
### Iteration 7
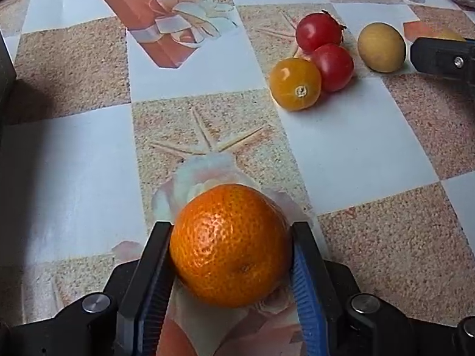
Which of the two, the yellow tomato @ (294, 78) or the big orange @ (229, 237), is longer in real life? big orange

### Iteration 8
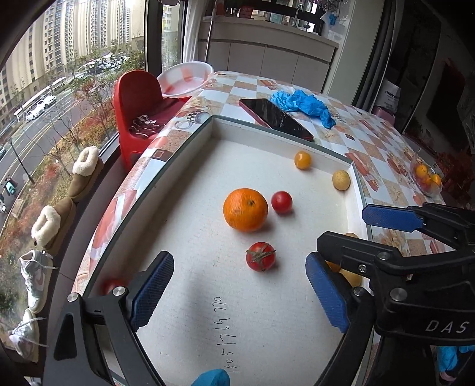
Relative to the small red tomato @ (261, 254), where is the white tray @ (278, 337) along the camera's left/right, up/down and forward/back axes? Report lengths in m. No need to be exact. right by 0.01, down by 0.07 and back by 0.02
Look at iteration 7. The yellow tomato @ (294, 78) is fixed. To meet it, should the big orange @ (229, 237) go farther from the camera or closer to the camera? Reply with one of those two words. farther
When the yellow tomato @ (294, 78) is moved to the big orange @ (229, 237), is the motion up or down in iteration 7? down
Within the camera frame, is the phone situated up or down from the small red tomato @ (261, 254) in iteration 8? up
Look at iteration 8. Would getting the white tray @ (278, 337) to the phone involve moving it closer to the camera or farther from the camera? farther
